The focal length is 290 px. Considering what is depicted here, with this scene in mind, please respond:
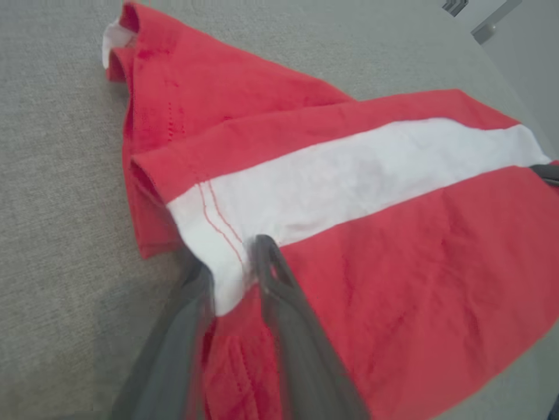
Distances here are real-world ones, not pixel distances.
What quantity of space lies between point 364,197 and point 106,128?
0.450 feet

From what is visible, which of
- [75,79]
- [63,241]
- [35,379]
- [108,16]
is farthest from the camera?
[108,16]

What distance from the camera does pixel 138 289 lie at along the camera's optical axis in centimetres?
11.7

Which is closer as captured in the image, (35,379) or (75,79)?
(35,379)

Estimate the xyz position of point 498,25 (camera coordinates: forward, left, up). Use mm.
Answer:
(944, -667, 562)

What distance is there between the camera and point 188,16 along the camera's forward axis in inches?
7.94

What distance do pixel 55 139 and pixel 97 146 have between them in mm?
19

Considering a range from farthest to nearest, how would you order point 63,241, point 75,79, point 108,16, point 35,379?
1. point 108,16
2. point 75,79
3. point 63,241
4. point 35,379

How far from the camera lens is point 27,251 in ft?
0.330

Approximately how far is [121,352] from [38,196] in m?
0.076

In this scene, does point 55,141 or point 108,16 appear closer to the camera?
point 55,141

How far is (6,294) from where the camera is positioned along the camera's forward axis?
3.61 inches

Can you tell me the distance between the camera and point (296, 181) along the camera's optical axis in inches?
5.20

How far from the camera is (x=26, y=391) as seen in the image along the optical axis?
0.085m

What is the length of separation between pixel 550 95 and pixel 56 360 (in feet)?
3.969

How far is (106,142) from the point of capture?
0.136 meters

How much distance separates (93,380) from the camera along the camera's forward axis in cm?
9.7

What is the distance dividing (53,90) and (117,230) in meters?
0.084

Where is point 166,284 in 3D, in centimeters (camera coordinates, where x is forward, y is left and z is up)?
(12.4, 5.2, -3.4)

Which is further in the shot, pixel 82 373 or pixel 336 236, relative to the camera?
pixel 336 236

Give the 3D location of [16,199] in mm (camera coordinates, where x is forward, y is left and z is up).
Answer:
(105, 111, 5)

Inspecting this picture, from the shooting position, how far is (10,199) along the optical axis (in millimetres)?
104

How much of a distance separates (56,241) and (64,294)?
2.3 centimetres
